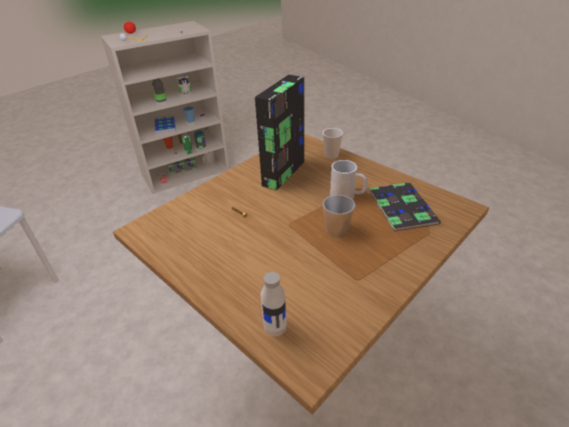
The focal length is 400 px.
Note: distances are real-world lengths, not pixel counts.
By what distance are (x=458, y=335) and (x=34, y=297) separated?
2074 mm

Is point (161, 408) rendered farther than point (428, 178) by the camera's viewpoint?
No

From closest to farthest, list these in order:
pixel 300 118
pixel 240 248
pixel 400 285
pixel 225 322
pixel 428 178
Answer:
1. pixel 225 322
2. pixel 400 285
3. pixel 240 248
4. pixel 300 118
5. pixel 428 178

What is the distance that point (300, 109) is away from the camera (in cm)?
122.5

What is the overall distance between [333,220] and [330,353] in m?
0.341

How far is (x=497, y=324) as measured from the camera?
1853 millimetres

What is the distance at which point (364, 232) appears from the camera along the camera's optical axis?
3.518ft

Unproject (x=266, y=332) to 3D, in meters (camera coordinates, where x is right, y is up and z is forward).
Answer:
(-0.038, -0.246, 0.837)

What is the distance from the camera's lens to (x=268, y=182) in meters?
1.234

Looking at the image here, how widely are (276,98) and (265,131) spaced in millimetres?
98

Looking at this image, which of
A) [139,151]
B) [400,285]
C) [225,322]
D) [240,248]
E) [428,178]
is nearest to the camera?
[225,322]

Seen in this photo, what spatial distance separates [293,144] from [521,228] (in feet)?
5.840

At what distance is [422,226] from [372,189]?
0.194m

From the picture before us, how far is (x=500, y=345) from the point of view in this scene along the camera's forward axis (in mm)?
1767

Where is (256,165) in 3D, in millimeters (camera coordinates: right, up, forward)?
(-94, 163, 1360)

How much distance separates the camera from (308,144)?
4.787 feet

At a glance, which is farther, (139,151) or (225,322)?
(139,151)

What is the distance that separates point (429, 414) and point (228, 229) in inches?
43.48

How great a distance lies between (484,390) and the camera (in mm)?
1611

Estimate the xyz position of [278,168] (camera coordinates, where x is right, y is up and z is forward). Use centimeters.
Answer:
(-1.7, 13.4, 120.7)

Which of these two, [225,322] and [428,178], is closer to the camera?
[225,322]

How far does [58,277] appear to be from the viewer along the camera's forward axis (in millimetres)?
2170

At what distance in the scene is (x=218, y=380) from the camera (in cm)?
168.0
